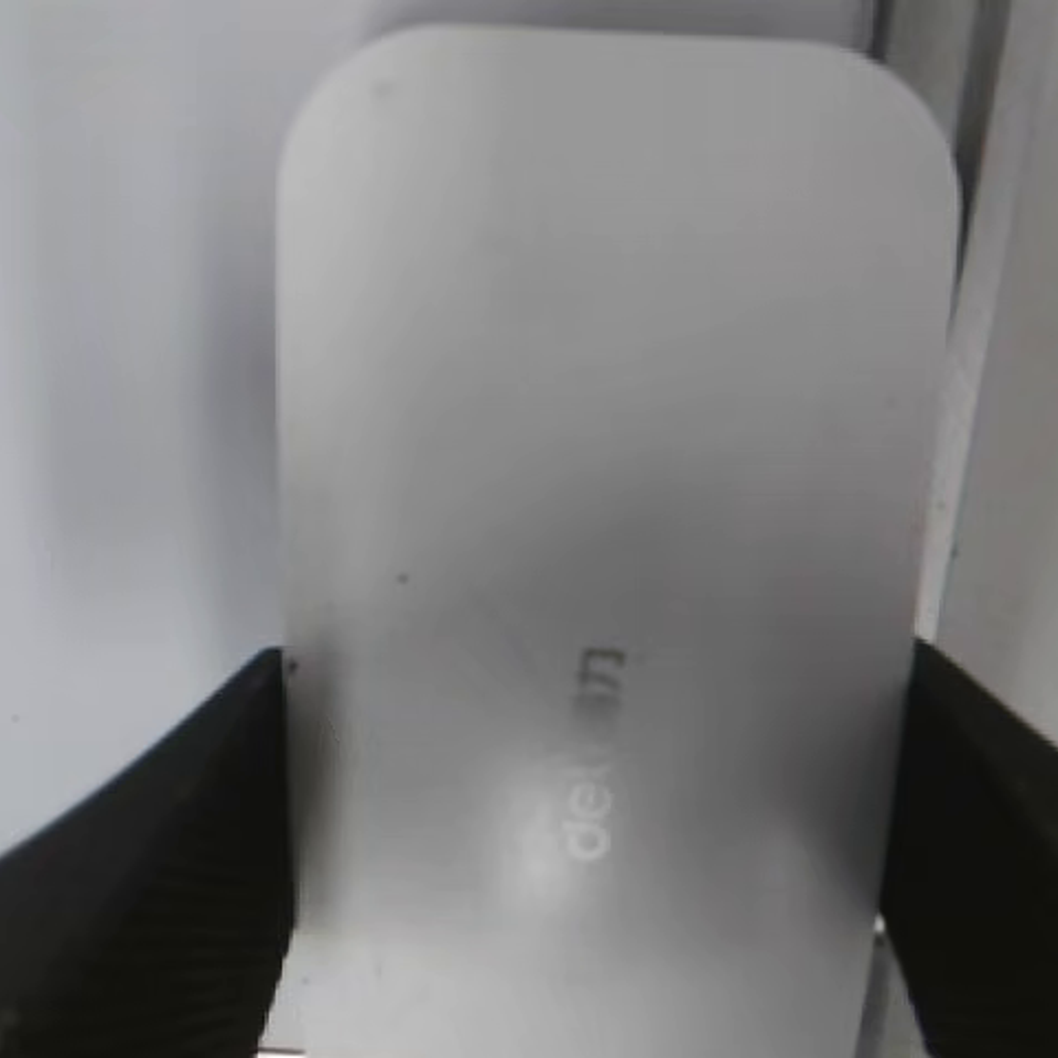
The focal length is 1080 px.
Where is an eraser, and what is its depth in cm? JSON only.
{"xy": [607, 444], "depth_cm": 9.7}
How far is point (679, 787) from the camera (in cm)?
10.3
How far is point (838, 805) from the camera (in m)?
0.105
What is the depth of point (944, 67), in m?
0.122
